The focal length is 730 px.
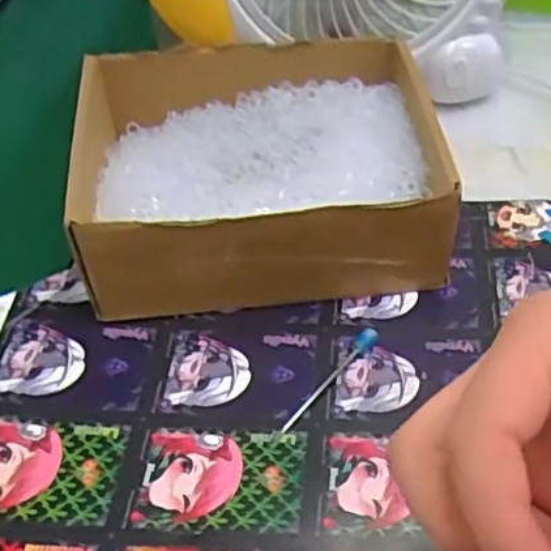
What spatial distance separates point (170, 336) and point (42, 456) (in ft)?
0.317

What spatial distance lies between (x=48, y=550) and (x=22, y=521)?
0.070 feet

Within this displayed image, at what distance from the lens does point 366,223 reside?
1.290 feet

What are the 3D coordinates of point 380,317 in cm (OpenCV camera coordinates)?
(6.1, 2.5, 42.3)

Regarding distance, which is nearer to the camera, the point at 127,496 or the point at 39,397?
the point at 127,496

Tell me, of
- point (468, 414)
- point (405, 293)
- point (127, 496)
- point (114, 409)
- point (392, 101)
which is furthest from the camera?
point (392, 101)

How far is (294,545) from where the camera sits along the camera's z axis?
32.2 cm

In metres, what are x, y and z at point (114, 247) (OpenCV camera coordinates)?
(-0.083, -0.013, 0.391)

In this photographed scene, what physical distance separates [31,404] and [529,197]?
1.123 ft

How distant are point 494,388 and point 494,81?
44.2 centimetres

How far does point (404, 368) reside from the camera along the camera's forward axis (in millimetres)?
394

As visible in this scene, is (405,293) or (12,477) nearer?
(12,477)

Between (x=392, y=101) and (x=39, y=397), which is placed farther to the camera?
(x=392, y=101)

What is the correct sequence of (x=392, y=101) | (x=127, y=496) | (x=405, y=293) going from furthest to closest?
(x=392, y=101)
(x=405, y=293)
(x=127, y=496)

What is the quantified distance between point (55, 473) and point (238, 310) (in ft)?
0.445

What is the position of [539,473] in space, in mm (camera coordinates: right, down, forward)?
(77, 58, 203)

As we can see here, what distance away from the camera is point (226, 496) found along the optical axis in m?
0.344

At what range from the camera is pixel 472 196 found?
501 mm

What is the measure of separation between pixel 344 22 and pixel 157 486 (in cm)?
35.1

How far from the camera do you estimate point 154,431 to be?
1.238 ft

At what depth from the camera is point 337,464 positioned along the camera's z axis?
350 millimetres

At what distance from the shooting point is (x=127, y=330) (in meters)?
0.426

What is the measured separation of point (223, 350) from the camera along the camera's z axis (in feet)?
1.350
